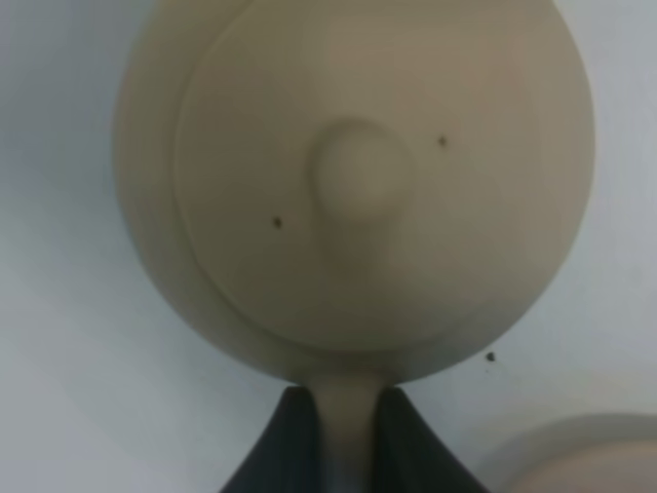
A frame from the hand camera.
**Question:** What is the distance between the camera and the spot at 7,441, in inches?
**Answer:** 10 inches

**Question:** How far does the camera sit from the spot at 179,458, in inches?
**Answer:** 10 inches

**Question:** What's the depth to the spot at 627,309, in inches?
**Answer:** 8 inches

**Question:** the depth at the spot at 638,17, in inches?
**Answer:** 7 inches

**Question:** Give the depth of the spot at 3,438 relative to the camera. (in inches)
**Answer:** 10 inches

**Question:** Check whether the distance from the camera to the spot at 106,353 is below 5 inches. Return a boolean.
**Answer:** false

